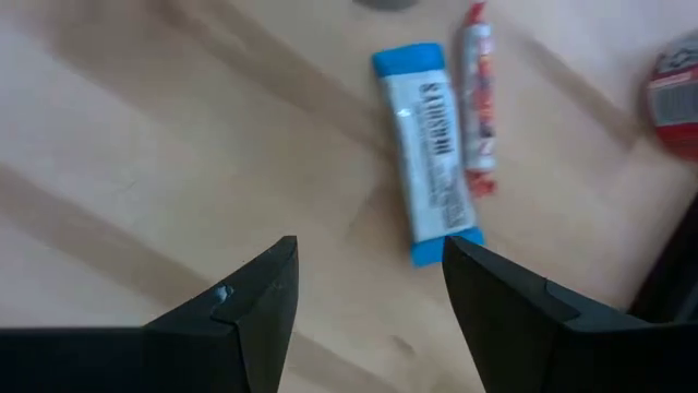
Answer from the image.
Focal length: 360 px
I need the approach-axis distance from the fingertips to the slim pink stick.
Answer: 2.7 inches
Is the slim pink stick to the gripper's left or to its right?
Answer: Right
